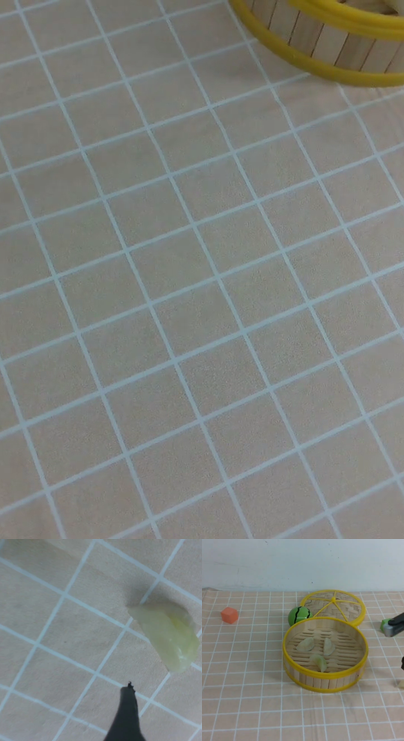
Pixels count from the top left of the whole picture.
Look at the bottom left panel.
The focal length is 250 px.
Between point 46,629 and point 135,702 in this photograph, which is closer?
point 135,702

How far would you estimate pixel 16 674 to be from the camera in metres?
0.181

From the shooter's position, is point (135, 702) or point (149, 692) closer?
point (135, 702)

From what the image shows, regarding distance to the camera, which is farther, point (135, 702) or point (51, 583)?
point (51, 583)

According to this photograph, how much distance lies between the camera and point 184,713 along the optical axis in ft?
0.667

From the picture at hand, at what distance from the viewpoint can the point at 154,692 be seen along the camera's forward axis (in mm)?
196

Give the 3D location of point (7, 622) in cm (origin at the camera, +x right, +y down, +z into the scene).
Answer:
(-6.3, -1.2, 17.1)

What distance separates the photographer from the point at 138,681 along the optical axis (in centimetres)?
19.2

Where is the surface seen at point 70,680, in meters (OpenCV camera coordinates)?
(-0.022, 0.030, 0.187)

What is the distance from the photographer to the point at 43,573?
165 mm

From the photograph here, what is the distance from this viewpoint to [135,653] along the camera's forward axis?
0.186 metres

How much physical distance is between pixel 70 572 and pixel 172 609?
0.074m

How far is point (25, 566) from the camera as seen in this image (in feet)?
0.533

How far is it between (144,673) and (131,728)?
0.108m

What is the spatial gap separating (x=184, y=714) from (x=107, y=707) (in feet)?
0.203

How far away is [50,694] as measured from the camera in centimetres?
18.8

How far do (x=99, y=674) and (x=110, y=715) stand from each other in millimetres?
37
